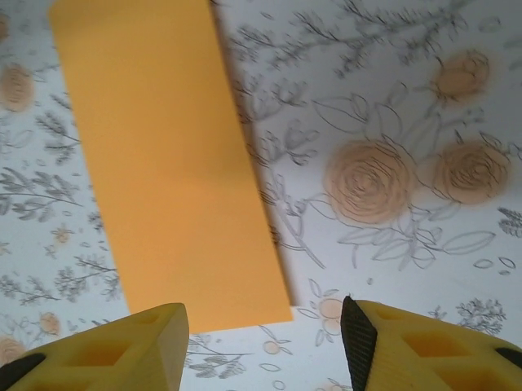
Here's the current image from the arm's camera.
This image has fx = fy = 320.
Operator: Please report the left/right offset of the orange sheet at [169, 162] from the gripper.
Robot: Left: 5.2 centimetres.
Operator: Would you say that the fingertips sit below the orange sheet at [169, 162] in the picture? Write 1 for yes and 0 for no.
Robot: 1.
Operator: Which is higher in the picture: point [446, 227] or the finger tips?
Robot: Point [446, 227].
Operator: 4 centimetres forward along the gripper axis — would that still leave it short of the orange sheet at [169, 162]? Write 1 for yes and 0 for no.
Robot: 1
